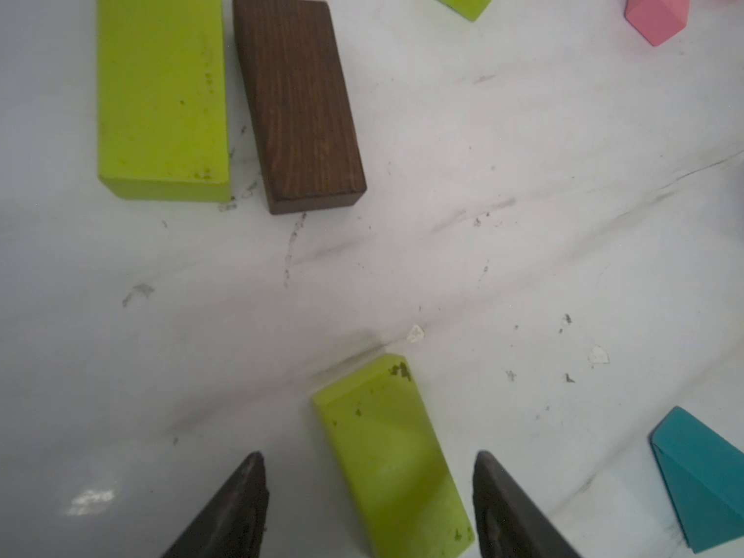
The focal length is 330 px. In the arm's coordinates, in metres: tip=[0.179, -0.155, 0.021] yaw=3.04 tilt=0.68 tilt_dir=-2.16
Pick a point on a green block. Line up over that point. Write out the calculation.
Green block: pixel (371, 408)
Where the gripper would land: (366, 472)
Error right in the picture ≈ 0.001 m
Error up in the picture ≈ 0.017 m
Picture right, in the arm's axes = (cos(yaw), sin(yaw)) = (cos(3.04), sin(3.04)) = (-0.995, 0.101)
Picture up, in the arm's axes = (-sin(yaw), cos(yaw)) = (-0.101, -0.995)
Move = error right × picture right + error up × picture up = 0.001 × (-0.995, 0.101) + 0.017 × (-0.101, -0.995) = (-0.003, -0.017) m
Goal = tip + move = (0.179, -0.155) + (-0.003, -0.017) = (0.176, -0.172) m
Length of the move = √((-0.003)² + (-0.017)²) = 0.017 m
Lined up already (within 0.02 m)? 0.017 < 0.02, so yes
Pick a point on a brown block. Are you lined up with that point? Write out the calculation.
Brown block: pixel (286, 41)
Where the gripper would land: (366, 472)
Error right in the picture ≈ -0.025 m
Error up in the picture ≈ 0.120 m
Picture right, in the arm's axes = (cos(yaw), sin(yaw)) = (cos(3.04), sin(3.04)) = (-0.995, 0.101)
Picture up, in the arm's axes = (-sin(yaw), cos(yaw)) = (-0.101, -0.995)
Move = error right × picture right + error up × picture up = -0.025 × (-0.995, 0.101) + 0.120 × (-0.101, -0.995) = (0.013, -0.122) m
Goal = tip + move = (0.179, -0.155) + (0.013, -0.122) = (0.192, -0.277) m
Length of the move = √(0.013² + (-0.122)²) = 0.123 m
Lined up (within 0.02 m)? 0.123 ≥ 0.02, so no
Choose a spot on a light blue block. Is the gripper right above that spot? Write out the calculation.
Light blue block: pixel (723, 490)
Where the gripper would land: (366, 472)
Error right in the picture ≈ 0.158 m
Error up in the picture ≈ -0.026 m
Picture right, in the arm's axes = (cos(yaw), sin(yaw)) = (cos(3.04), sin(3.04)) = (-0.995, 0.101)
Picture up, in the arm's axes = (-sin(yaw), cos(yaw)) = (-0.101, -0.995)
Move = error right × picture right + error up × picture up = 0.158 × (-0.995, 0.101) + (-0.026) × (-0.101, -0.995) = (-0.155, 0.042) m
Goal = tip + move = (0.179, -0.155) + (-0.155, 0.042) = (0.024, -0.113) m
Length of the move = √((-0.155)² + 0.042²) = 0.161 m
Lined up (within 0.02 m)? 0.161 ≥ 0.02, so no
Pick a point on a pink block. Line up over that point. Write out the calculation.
Pink block: pixel (657, 23)
Where the gripper would land: (366, 472)
Error right in the picture ≈ 0.174 m
Error up in the picture ≈ 0.195 m
Picture right, in the arm's axes = (cos(yaw), sin(yaw)) = (cos(3.04), sin(3.04)) = (-0.995, 0.101)
Picture up, in the arm's axes = (-sin(yaw), cos(yaw)) = (-0.101, -0.995)
Move = error right × picture right + error up × picture up = 0.174 × (-0.995, 0.101) + 0.195 × (-0.101, -0.995) = (-0.193, -0.176) m
Goal = tip + move = (0.179, -0.155) + (-0.193, -0.176) = (-0.014, -0.331) m
Length of the move = √((-0.193)² + (-0.176)²) = 0.261 m
Lined up already (within 0.02 m)? 0.261 ≥ 0.02, so no
